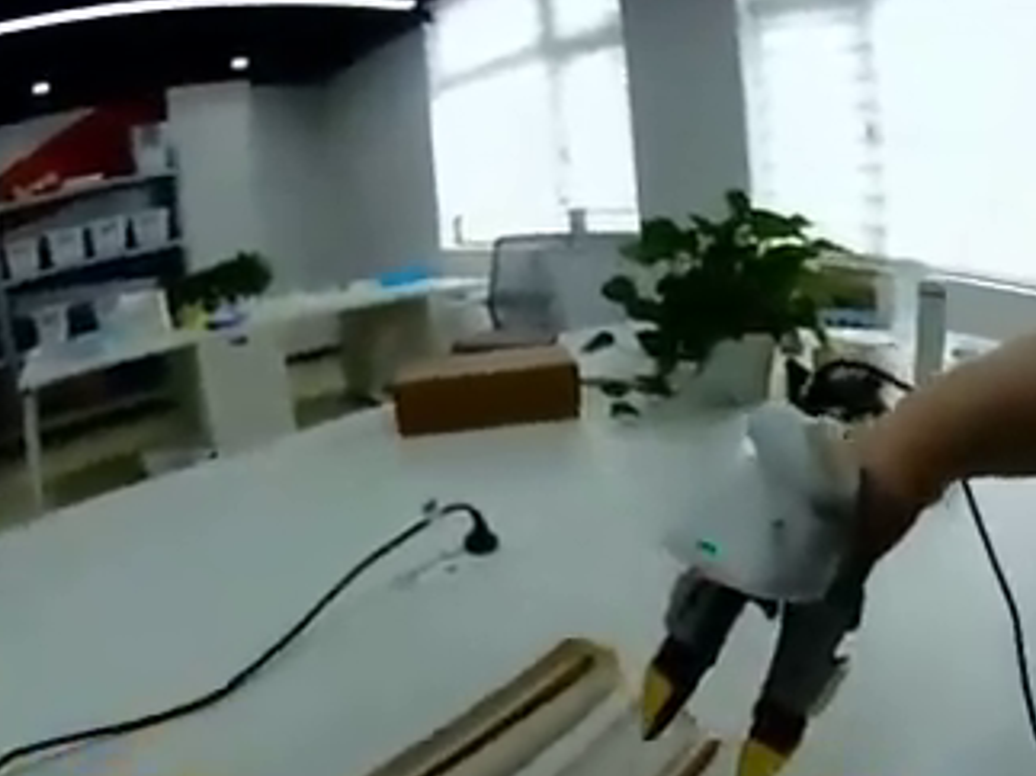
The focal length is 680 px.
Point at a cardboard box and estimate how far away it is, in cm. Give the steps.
Pixel: (476, 389)
Opposite edges: (392, 400), (577, 380)
Size in the image = sqrt((577 - 392)**2 + (400 - 380)**2) = 186 px
True size ~ 30.1 cm
Depth = focal length * true size / size in the image = 680 * 30.1 / 186 = 110.0 cm
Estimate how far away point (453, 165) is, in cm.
406.8
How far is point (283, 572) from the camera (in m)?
0.690
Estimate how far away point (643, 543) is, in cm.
69.8
